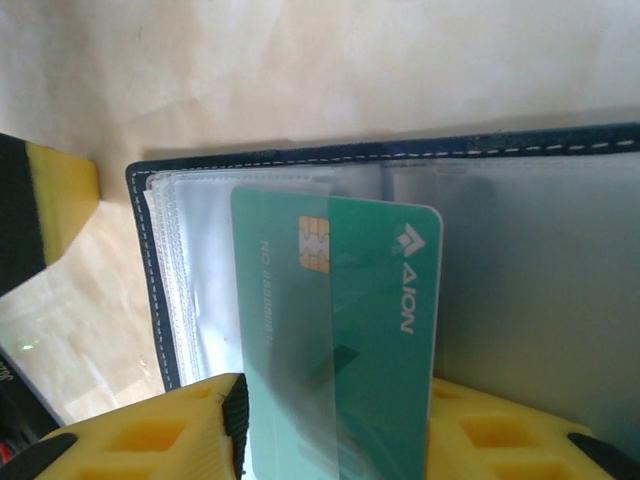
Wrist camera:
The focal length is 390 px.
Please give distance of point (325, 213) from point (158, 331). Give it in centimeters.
8.9 centimeters
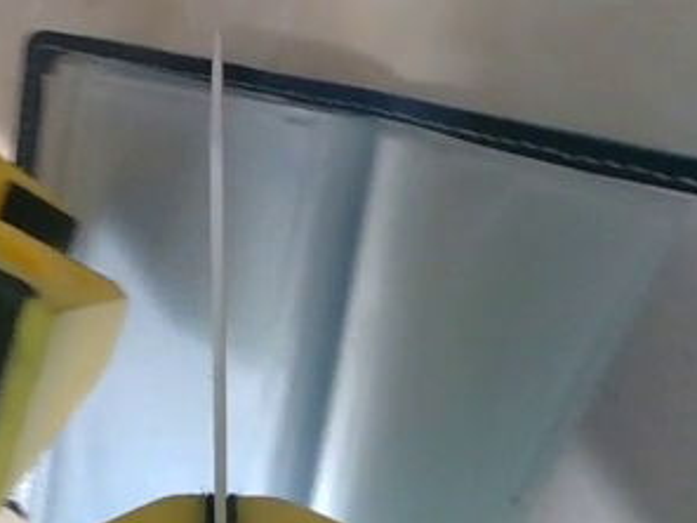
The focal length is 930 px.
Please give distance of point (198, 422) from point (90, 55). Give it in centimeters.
7.5 centimeters
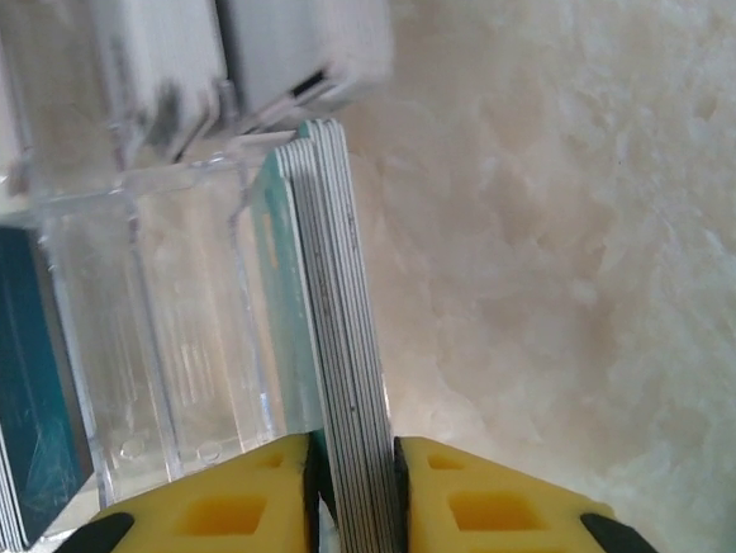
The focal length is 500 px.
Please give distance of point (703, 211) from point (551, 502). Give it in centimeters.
27.4 centimeters
